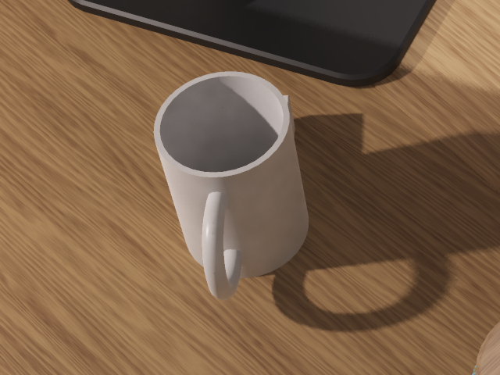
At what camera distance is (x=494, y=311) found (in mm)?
698

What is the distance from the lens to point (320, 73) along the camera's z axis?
2.611 feet

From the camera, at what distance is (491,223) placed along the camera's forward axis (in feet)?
2.39

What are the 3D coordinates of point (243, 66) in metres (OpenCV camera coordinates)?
(-0.004, -0.069, 0.820)

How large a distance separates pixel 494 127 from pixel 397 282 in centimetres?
10.9

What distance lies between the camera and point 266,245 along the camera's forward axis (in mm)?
713

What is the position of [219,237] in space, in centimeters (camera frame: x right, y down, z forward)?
(-1.4, 2.3, 66.2)

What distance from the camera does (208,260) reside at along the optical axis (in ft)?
2.17

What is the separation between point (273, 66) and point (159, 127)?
142 millimetres

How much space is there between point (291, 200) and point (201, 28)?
0.16 meters

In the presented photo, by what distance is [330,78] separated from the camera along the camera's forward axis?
2.610ft

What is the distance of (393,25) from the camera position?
807 mm

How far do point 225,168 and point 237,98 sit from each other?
55 mm

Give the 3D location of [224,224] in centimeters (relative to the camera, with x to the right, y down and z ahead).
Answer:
(-1.2, 1.8, 69.4)

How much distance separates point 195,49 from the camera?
32.78 inches

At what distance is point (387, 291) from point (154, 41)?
0.23 metres

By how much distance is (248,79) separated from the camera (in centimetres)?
70.0

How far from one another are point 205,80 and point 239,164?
0.229 ft

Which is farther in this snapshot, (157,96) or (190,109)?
(157,96)

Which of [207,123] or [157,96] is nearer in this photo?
[207,123]
